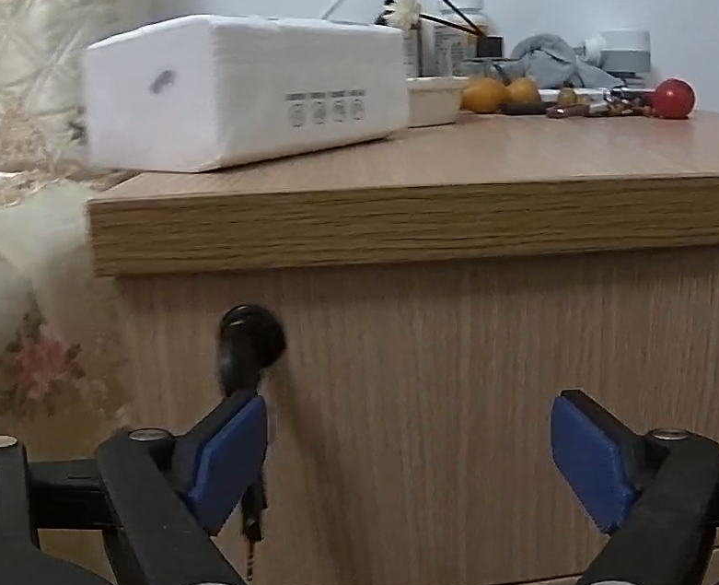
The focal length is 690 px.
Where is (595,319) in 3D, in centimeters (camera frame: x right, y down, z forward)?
(8.0, 1.0, 22.5)

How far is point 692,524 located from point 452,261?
0.15 metres

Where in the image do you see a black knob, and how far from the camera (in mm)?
[250, 333], 214 mm

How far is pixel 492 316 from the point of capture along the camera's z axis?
22.4 centimetres

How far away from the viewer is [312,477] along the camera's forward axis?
0.24m

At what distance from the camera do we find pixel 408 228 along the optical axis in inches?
8.10

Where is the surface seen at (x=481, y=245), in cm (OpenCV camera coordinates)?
(3.7, -1.4, 20.8)

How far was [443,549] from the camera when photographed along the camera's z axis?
25.4cm

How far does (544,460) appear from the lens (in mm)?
242

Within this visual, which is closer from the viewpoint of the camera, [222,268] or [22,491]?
[22,491]

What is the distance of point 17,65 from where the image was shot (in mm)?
480

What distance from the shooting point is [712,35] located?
601mm

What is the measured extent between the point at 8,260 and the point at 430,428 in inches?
9.31

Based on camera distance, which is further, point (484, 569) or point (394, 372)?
point (484, 569)

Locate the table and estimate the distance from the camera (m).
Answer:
[555, 192], 0.202 m

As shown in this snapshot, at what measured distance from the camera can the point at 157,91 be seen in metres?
0.25

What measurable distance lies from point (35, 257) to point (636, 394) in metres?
0.31

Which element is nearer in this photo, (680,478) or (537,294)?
(680,478)

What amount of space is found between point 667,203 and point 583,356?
61 millimetres
